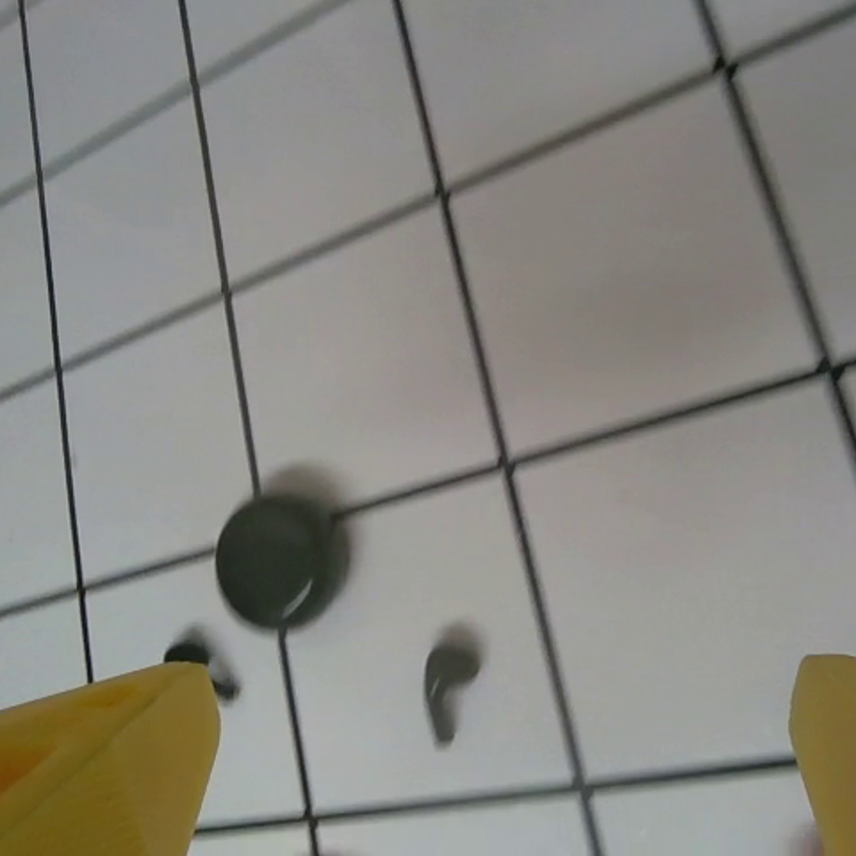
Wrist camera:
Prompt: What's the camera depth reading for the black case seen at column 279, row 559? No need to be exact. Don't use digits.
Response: Twenty-four centimetres.

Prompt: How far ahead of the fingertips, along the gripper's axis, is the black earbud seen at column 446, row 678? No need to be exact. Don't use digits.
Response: Ten centimetres.

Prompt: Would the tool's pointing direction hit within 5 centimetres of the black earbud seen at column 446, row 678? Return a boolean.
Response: False

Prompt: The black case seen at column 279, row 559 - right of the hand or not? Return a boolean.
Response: False

